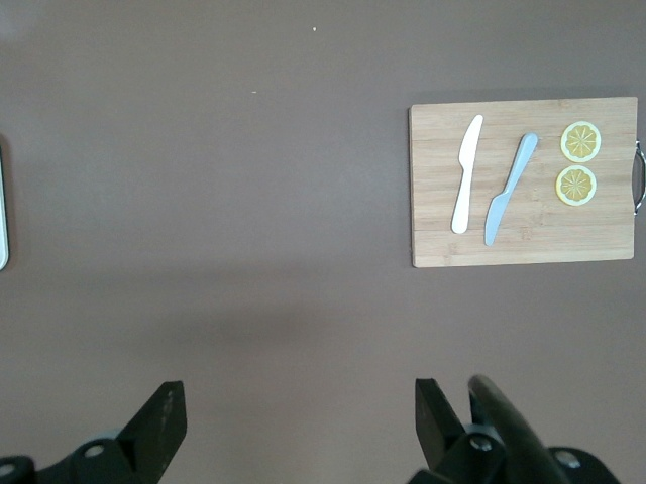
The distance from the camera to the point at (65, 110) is fifty-eight centimetres.
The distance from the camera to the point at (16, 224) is fifty-nine centimetres.
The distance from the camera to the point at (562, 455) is ten centimetres.
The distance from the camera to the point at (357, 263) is fifty-nine centimetres.
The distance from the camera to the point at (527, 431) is eleven centimetres.
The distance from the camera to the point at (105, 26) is fifty-seven centimetres.
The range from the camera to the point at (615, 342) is sixty centimetres.
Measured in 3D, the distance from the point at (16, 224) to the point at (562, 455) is seventy-three centimetres.
